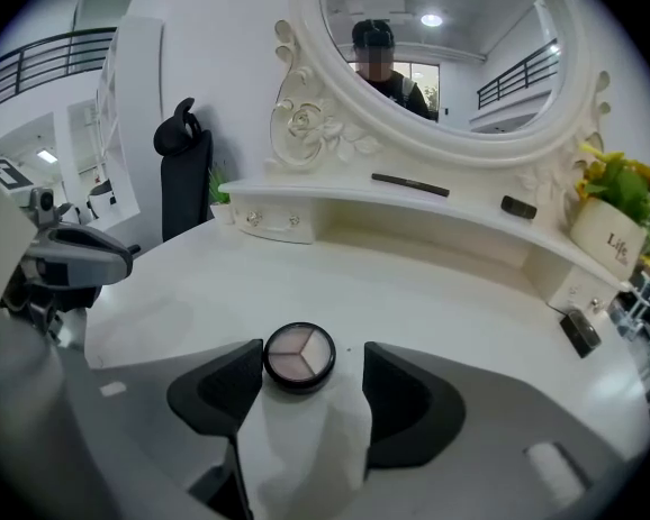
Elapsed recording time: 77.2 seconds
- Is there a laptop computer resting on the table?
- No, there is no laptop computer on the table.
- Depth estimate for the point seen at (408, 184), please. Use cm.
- Close to 22 cm.
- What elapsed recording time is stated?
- 77.2 seconds
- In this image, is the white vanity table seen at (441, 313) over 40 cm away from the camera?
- No.
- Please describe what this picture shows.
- A two-jawed gripper is positioned at a round makeup compact on a white vanity table, beneath an ornate white-framed mirror that reflects a person in dark clothing.
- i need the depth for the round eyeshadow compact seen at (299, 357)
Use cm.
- It's about 10 cm away.
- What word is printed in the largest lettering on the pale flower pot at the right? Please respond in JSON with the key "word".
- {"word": "Life"}
